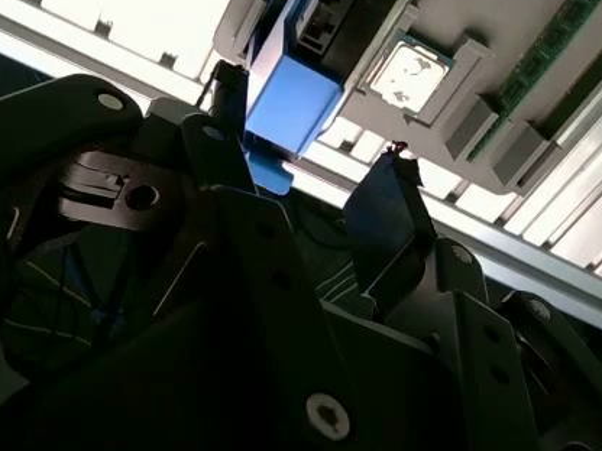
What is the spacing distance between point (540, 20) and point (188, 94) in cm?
19.9

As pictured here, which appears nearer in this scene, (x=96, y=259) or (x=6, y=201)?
(x=6, y=201)

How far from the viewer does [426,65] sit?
30.7 centimetres

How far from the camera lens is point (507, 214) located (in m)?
0.388

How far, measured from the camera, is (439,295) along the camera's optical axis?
4.28 inches

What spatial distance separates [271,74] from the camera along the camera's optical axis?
0.538 feet

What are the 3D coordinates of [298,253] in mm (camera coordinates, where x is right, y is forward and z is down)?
(0, 89, 4)

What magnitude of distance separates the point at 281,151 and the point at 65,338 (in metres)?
1.536

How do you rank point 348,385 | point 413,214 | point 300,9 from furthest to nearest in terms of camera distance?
1. point 300,9
2. point 413,214
3. point 348,385

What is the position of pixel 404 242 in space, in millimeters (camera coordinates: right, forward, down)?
(23, 130, 4)

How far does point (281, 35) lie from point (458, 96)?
17.3 cm

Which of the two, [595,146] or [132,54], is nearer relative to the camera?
[132,54]

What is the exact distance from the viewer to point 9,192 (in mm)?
77

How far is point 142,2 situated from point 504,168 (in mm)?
228

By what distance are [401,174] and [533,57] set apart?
0.206 m

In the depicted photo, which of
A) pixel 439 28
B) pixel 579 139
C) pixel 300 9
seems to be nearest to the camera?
pixel 300 9

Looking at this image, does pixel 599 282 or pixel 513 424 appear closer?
pixel 513 424

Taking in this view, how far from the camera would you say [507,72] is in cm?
32.3

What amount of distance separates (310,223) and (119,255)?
1.533ft

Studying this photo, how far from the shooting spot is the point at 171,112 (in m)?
0.116

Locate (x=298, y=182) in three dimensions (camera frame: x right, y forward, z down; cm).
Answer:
(-0.2, 36.6, -2.8)

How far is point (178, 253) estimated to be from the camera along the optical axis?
3.85 inches

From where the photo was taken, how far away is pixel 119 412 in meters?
0.063
